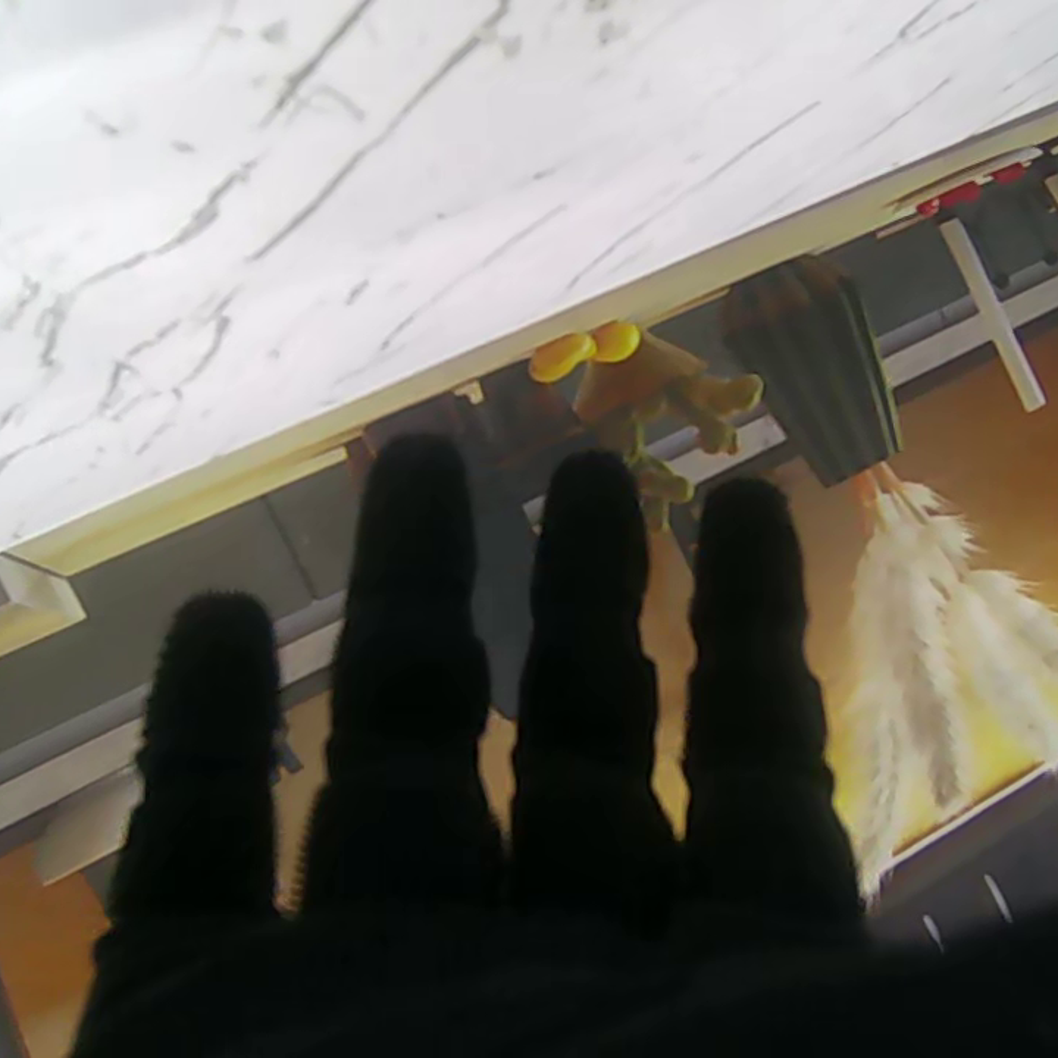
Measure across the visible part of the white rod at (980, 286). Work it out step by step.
True size: about 18.6 cm
Opposite edges: (949, 221), (1037, 407)
Size in pixels = sqrt((1037 - 949)^2 + (407 - 221)^2) = 206 px
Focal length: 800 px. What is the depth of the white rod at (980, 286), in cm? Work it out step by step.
Depth = focal length * true size / size in pixels = 800 * 18.6 / 206 = 72.2 cm
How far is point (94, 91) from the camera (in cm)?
13.2
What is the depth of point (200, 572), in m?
0.565
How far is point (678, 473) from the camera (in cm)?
66.7
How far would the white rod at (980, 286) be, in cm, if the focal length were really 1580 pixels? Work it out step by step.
Depth = focal length * true size / size in pixels = 1580 * 18.6 / 206 = 142.7 cm
